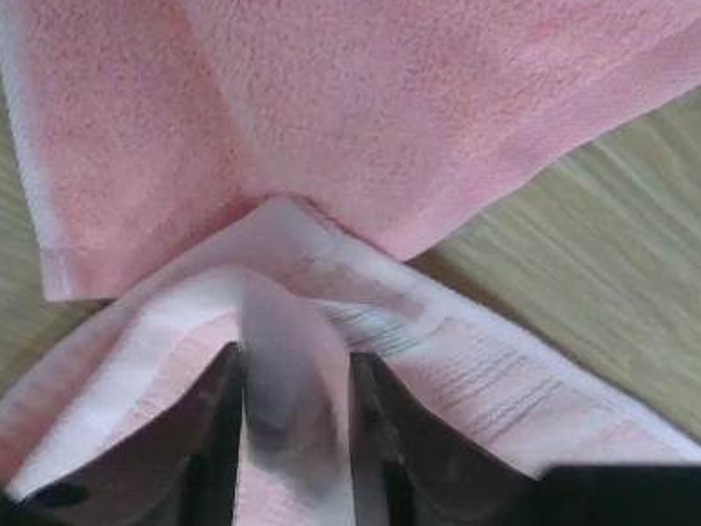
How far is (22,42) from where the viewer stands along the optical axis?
0.139 m

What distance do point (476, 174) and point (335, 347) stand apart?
0.060m

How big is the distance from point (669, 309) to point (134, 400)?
0.552 ft

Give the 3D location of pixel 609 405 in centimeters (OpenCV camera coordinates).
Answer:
(9.3, 5.2, 25.9)

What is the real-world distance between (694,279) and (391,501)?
179 millimetres

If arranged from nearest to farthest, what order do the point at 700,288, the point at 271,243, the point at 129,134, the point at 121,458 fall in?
1. the point at 121,458
2. the point at 129,134
3. the point at 271,243
4. the point at 700,288

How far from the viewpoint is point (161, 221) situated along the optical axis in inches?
6.78

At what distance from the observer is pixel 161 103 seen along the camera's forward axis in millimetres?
150

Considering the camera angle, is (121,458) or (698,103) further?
(698,103)

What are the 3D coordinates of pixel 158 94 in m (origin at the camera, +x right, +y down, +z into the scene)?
(-0.041, -0.035, 0.148)

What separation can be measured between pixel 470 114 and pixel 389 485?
10.5cm

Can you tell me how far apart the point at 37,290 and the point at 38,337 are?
1.8 cm

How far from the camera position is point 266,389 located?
16.3 centimetres

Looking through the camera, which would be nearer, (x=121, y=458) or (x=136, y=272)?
(x=121, y=458)

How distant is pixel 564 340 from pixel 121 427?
140 millimetres

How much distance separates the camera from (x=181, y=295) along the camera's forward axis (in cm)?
17.7

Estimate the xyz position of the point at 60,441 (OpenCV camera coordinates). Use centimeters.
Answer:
(-8.0, 5.0, 19.2)

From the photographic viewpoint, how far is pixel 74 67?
143 millimetres

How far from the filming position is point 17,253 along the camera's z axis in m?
0.178

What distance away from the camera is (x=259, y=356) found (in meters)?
0.165

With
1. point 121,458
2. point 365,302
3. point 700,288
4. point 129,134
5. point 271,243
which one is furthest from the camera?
point 700,288

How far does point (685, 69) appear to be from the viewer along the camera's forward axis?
169mm

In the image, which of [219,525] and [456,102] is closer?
[219,525]
